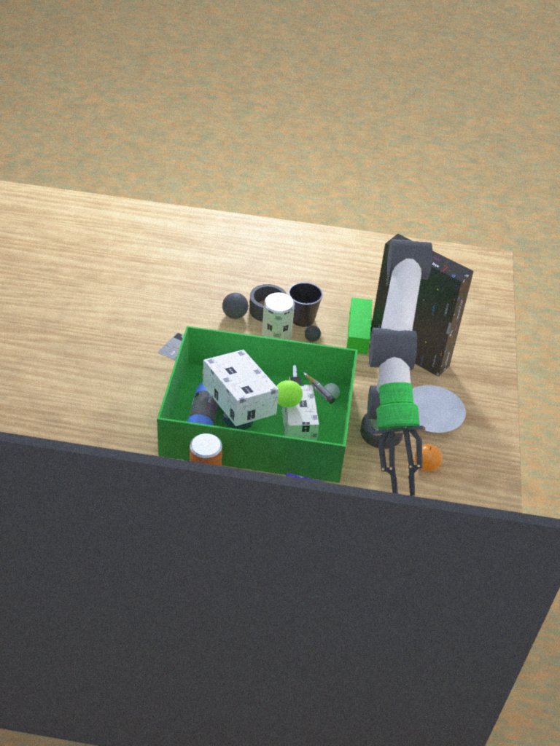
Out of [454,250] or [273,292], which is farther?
[454,250]

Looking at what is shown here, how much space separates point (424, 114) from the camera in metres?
4.832

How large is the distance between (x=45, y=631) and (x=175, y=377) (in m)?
0.618

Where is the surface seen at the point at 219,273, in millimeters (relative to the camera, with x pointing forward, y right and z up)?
(2580, -162, 266)

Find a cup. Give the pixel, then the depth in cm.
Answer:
[305, 302], 247.0 cm

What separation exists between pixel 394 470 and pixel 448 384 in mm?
610

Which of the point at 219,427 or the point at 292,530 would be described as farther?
the point at 219,427

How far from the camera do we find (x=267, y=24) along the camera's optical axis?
5.446 m

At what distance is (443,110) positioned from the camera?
191.75 inches

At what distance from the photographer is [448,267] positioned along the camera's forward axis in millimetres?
2170

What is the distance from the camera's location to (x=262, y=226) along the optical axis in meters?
2.741

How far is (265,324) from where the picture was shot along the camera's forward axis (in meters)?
2.368

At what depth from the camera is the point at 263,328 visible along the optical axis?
2385 millimetres

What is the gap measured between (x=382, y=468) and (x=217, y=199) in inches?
103.43

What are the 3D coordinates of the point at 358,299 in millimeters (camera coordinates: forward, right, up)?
(2456, 199, 188)

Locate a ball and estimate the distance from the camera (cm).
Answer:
(312,333), 237.9 cm

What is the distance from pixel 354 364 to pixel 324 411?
137 millimetres

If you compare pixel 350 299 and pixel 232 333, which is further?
pixel 350 299

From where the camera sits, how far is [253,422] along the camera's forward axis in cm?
220.0
